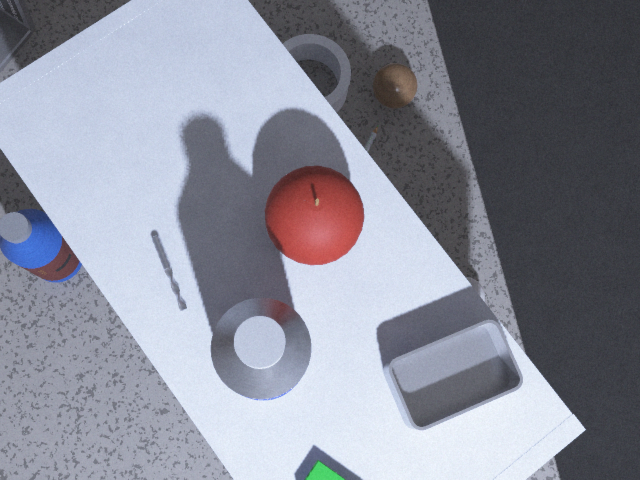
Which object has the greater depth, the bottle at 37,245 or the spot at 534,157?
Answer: the spot at 534,157
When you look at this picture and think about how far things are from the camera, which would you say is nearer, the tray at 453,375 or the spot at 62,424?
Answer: the tray at 453,375
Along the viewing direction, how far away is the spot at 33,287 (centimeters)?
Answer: approx. 96.8 centimetres
